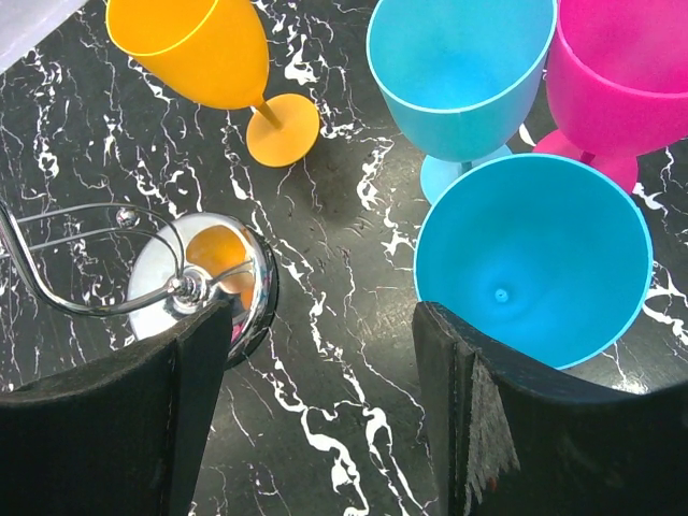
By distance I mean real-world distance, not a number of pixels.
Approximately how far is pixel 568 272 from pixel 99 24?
58.7 cm

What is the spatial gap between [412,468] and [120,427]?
27.6cm

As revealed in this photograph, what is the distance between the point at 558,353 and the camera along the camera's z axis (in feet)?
0.62

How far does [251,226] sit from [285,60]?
170 mm

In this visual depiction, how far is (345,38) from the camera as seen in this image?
1.309ft

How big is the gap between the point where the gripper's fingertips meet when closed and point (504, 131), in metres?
0.13

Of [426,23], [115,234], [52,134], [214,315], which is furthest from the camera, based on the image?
[52,134]

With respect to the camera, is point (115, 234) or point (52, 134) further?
point (52, 134)

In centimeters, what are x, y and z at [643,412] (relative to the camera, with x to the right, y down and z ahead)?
(3.1, 1.6, 4.4)

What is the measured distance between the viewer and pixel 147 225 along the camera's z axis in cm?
42.2

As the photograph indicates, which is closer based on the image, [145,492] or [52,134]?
[145,492]

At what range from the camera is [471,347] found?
9.7cm

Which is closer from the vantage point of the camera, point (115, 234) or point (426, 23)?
point (426, 23)

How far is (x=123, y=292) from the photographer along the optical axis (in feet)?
1.36

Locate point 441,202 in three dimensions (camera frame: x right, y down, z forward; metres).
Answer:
(0.042, -0.026, 0.184)

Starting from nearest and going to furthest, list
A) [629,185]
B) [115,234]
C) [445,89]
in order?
[445,89] < [629,185] < [115,234]

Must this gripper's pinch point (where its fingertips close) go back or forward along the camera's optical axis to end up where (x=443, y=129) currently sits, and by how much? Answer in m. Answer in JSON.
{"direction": "forward", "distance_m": 0.043}

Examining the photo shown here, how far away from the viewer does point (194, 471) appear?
109 millimetres

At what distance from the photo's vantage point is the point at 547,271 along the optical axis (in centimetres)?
22.9

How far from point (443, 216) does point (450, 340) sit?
0.328ft

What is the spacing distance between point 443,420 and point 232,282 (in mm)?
277

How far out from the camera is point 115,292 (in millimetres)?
416

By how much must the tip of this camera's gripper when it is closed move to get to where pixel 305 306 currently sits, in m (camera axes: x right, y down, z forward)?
(-0.024, 0.021, 0.205)

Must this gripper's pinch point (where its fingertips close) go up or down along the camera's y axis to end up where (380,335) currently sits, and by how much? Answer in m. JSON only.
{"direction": "down", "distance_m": 0.041}

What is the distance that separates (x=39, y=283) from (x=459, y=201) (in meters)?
0.24

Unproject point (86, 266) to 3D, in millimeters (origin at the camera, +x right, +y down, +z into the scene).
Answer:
(-267, 4, 434)

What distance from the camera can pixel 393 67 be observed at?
0.22 m
